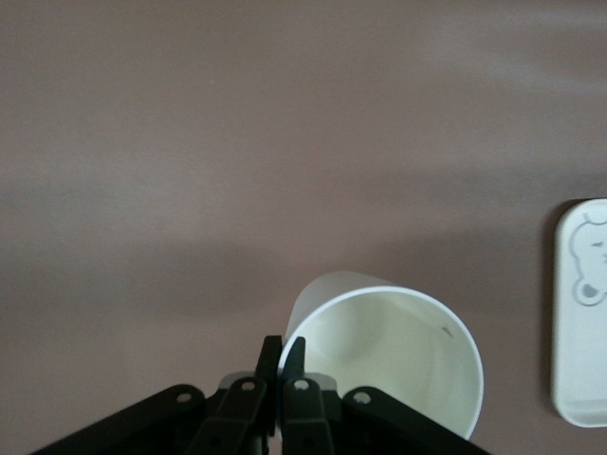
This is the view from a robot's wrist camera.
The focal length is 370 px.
* **depth at the surface at (498, 226) (centimetres):** 34
* **the cup located at (389, 346) camera depth (centimetres):** 20
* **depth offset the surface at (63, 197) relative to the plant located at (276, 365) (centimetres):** plant not visible
